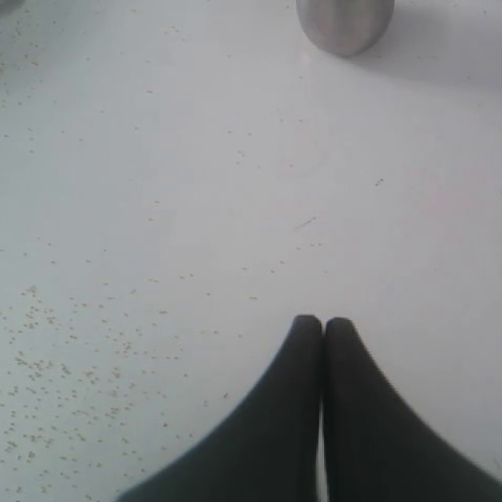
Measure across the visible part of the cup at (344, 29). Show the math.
True size ≈ 6.3 cm
Edge pixels: (303, 29), (386, 29)
Size in pixels = 386 − 303 = 83 px
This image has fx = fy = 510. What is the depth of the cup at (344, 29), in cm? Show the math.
Depth = focal length × true size / size in pixels = 510 × 6.3 / 83 = 38.7 cm
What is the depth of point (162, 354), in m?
0.335
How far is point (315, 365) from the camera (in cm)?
9.4
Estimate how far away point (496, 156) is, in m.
0.389
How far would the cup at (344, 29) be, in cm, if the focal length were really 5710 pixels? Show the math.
Depth = focal length × true size / size in pixels = 5710 × 6.3 / 83 = 433.4 cm
